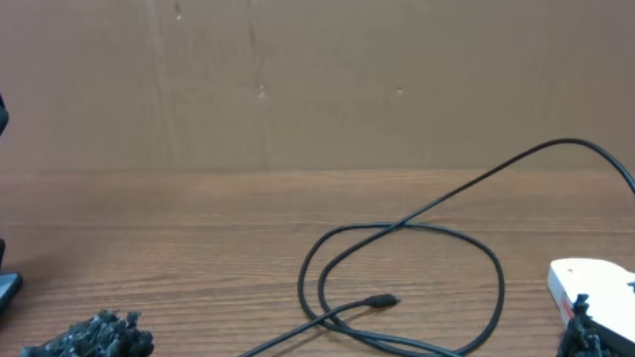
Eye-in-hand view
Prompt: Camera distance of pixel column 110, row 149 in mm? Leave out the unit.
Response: 699

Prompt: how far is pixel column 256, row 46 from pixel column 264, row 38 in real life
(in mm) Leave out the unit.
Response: 16

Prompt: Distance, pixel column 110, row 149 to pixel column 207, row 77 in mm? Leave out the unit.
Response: 204

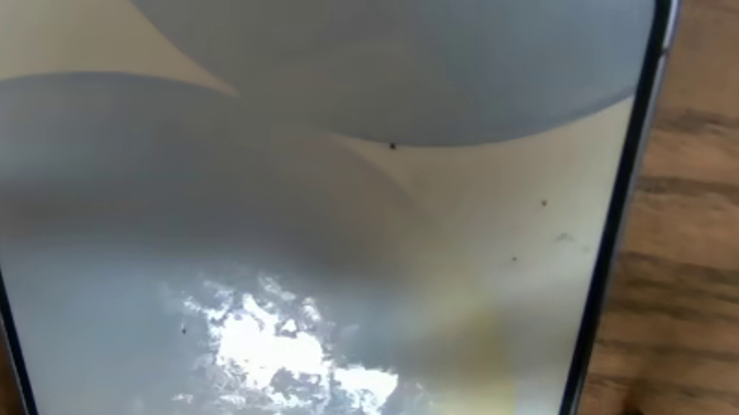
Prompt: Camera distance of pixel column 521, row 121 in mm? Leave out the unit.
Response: 75

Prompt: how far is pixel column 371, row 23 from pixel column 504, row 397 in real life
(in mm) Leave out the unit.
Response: 57

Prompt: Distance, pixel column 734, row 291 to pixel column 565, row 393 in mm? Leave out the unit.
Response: 27

